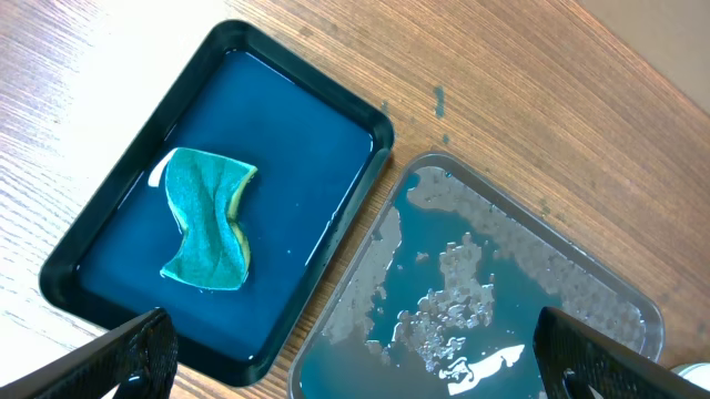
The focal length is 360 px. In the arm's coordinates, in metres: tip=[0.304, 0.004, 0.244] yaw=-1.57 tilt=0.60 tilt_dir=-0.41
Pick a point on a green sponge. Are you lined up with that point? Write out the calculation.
Green sponge: pixel (208, 177)
Going straight down, the gripper lands at: (283, 259)
Offset right in the picture: about -0.066 m
Offset up in the picture: about 0.070 m
Picture right, in the arm's axes = (cos(yaw), sin(yaw)) = (cos(-1.57), sin(-1.57)) = (0.001, -1.000)
Picture up, in the arm's axes = (-sin(yaw), cos(yaw)) = (1.000, 0.001)
Move = offset right * picture right + offset up * picture up = -0.066 * (0.001, -1.000) + 0.070 * (1.000, 0.001) = (0.070, 0.066) m
Goal = tip + move = (0.304, 0.004) + (0.070, 0.066) = (0.374, 0.070) m
Distance to move = sqrt(0.070^2 + 0.066^2) = 0.096 m
Lined up (within 0.02 m)? 0.096 >= 0.02, so no
